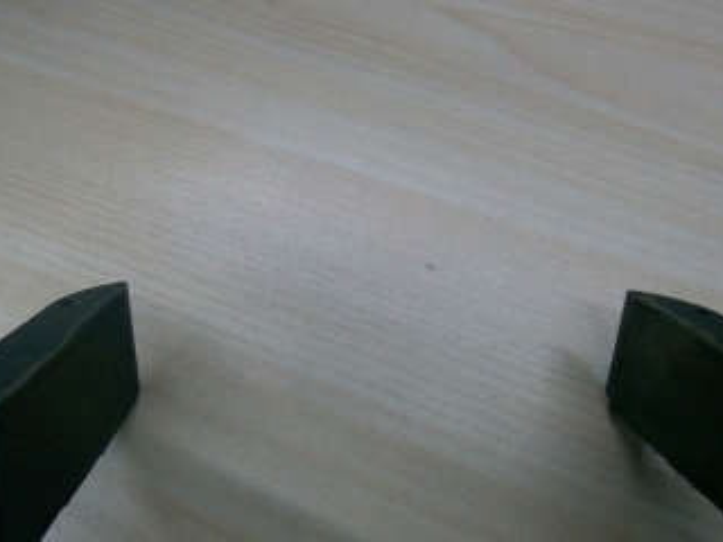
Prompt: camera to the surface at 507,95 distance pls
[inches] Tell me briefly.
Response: The surface at 507,95 sits 6.2 inches from the camera.

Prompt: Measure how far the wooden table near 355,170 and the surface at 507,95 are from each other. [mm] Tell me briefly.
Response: Between the wooden table near 355,170 and the surface at 507,95, the distance is 57 millimeters.

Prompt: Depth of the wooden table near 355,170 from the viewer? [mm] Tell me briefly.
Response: The wooden table near 355,170 is at a depth of 139 millimeters.

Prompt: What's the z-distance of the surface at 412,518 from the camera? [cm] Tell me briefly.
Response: Measured from the camera, the surface at 412,518 is 9.3 centimeters away.

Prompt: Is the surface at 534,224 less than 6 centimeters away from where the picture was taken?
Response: No

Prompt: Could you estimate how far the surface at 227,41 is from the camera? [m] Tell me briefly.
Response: Along the camera's viewing axis, the surface at 227,41 is 0.164 meters out.

